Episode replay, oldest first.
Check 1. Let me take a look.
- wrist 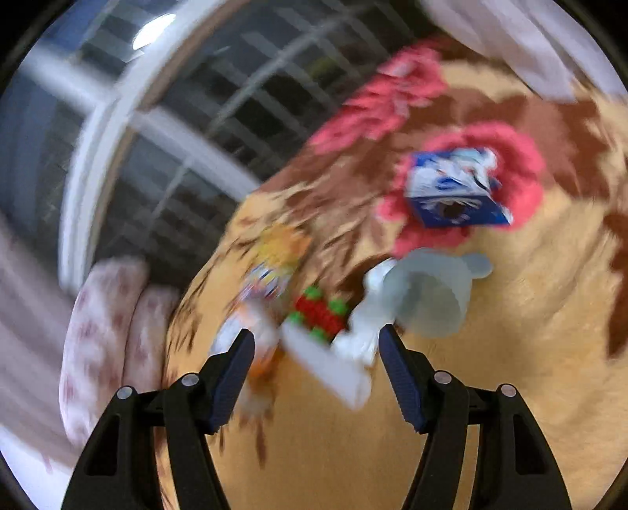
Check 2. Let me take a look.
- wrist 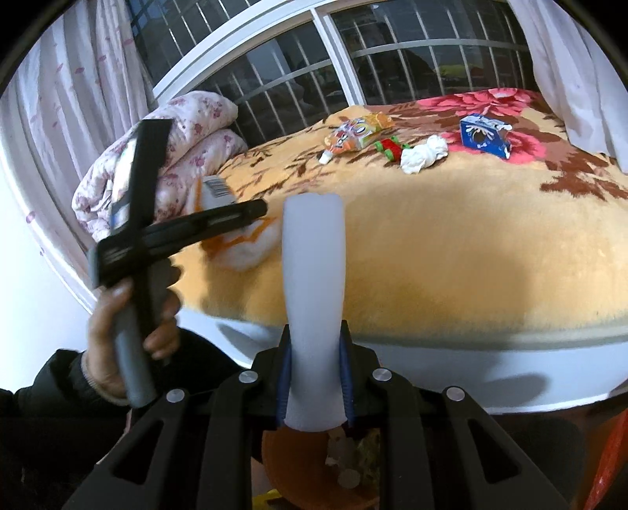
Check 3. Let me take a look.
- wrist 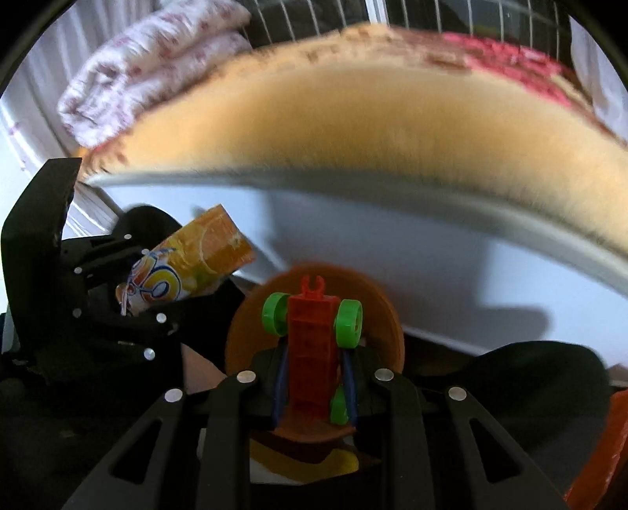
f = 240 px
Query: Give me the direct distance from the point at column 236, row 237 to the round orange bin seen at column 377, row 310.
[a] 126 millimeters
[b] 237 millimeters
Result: b
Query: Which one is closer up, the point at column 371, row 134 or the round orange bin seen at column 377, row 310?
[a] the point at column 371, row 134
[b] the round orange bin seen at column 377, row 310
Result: a
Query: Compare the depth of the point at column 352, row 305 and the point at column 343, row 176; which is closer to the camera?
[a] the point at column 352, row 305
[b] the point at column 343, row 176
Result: a
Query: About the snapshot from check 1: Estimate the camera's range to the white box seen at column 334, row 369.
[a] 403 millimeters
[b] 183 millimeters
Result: b
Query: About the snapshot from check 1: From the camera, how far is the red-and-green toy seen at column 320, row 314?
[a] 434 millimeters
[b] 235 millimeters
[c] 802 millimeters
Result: b
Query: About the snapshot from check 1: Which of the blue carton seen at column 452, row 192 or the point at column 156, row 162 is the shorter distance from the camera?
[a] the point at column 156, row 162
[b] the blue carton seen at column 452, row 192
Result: b
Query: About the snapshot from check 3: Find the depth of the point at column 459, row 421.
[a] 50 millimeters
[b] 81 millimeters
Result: a
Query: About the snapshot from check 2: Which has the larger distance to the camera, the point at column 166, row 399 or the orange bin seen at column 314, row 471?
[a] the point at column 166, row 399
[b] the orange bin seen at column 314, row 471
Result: b
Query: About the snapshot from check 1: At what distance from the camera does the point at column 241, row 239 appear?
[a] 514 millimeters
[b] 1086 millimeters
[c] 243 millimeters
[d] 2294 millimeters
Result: a
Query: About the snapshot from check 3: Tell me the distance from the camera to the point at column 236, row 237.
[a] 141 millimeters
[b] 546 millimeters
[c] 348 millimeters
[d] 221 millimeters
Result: a
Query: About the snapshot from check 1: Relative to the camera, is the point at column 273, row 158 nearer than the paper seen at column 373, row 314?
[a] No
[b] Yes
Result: a
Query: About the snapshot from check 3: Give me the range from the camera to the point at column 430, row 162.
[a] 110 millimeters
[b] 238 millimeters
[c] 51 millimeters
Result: a
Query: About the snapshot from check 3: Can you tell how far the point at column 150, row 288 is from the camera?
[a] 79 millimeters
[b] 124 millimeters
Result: b
